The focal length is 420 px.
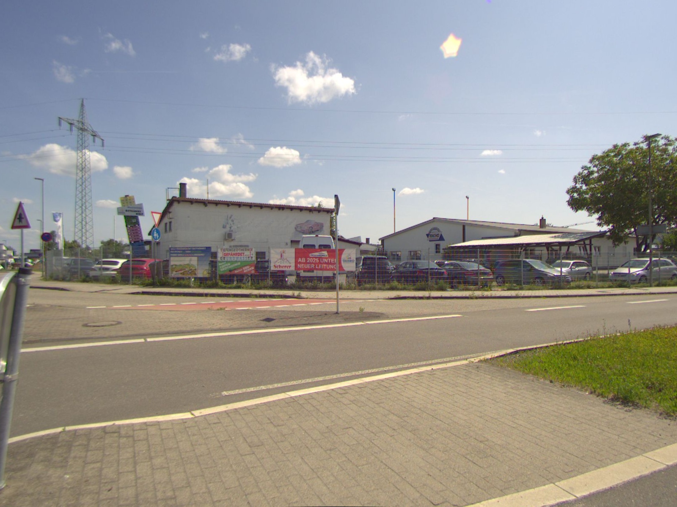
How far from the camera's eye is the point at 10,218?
11393 mm

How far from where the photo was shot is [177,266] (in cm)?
2013

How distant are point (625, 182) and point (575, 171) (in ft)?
16.5

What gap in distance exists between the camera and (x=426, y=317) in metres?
10.1

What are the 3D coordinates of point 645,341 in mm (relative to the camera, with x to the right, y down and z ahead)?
(4785, 1314, 6468)

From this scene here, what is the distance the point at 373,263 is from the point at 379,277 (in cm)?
69

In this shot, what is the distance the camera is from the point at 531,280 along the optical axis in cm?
2120

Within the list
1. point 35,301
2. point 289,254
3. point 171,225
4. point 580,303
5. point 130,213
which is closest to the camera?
point 35,301

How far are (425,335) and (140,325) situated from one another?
18.4 ft

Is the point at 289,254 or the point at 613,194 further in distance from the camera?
the point at 613,194

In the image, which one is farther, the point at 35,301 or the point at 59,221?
the point at 59,221

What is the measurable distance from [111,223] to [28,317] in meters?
42.9

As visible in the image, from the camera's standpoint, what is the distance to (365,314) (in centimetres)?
1034

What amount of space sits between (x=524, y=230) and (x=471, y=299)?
95.0ft

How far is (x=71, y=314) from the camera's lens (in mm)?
9712

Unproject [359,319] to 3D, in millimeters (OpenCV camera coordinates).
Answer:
(481, 1475, 9720)

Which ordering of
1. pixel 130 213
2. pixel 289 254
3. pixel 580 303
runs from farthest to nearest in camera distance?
pixel 130 213, pixel 289 254, pixel 580 303

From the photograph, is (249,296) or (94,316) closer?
(94,316)

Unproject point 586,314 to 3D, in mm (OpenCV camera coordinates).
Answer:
(6682, 1583, 11200)

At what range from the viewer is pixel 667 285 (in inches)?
817

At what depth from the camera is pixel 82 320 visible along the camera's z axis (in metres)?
8.95

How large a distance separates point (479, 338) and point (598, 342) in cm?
186

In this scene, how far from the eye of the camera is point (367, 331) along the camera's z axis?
8.18 metres
